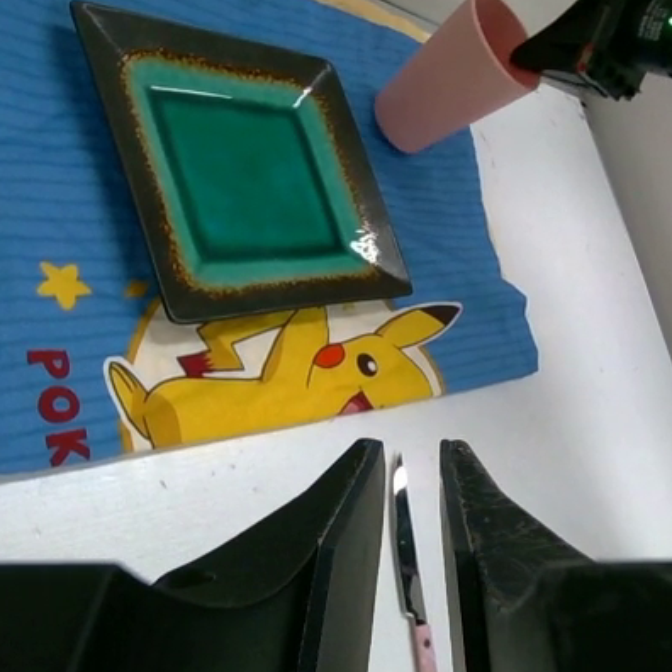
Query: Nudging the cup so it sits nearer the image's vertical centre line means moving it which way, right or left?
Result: left
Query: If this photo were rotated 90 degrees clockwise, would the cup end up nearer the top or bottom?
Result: bottom
